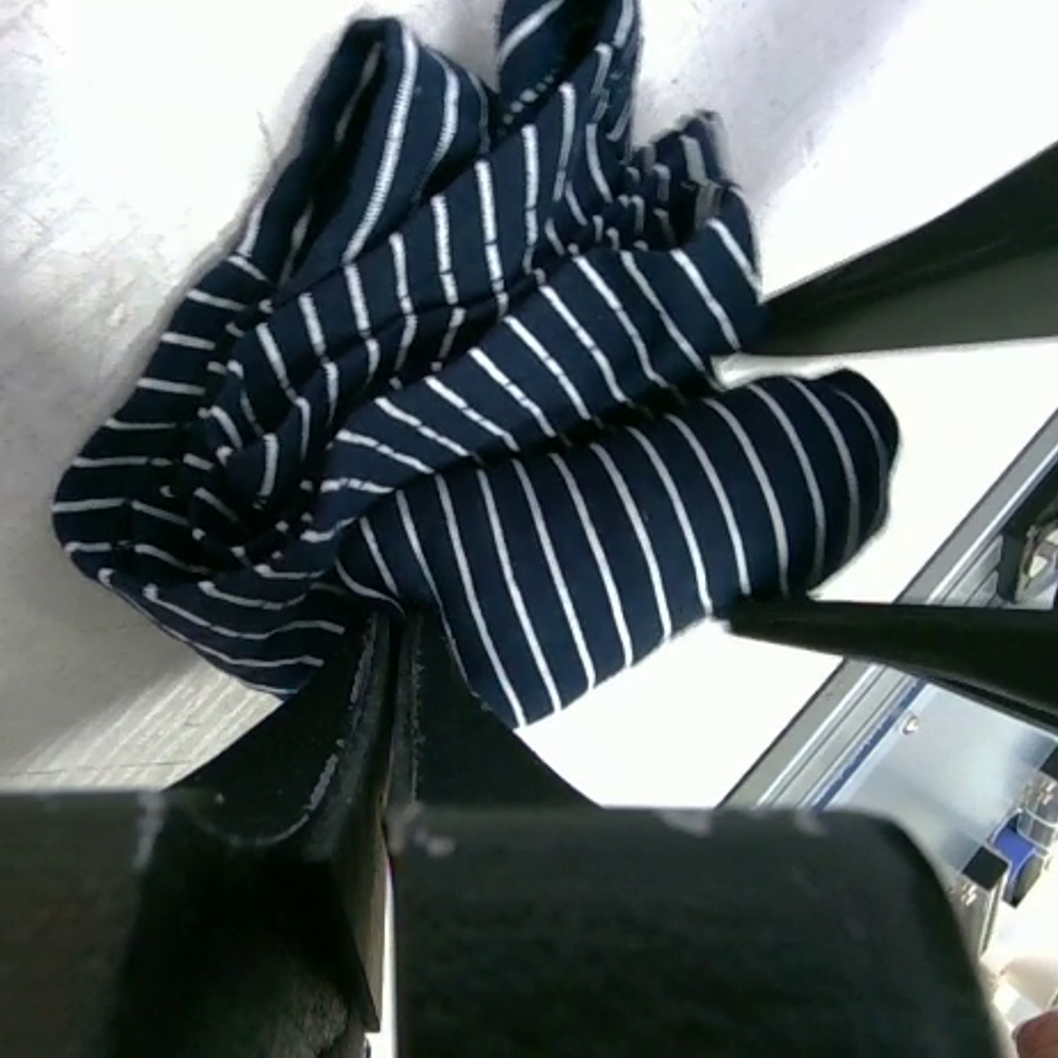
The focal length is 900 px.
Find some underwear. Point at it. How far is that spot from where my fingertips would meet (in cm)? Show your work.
Where the fingertips would meet: at (404, 622), depth ≈ 14.9 cm
Underwear: at (486, 417), depth ≈ 13.4 cm
Ahead = object depth − fingertip depth = 13.4 − 14.9 = -1.5 cm
Right of the fingertips ≈ 1.3 cm
Down from the fingertips ≈ -3.2 cm
Total distance = √(ahead² + right² + down²) = √((-1.5)² + 1.3² + (-3.2)²) = 3.8 cm
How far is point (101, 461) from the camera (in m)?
0.121
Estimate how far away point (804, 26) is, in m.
0.170
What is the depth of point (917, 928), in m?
0.030
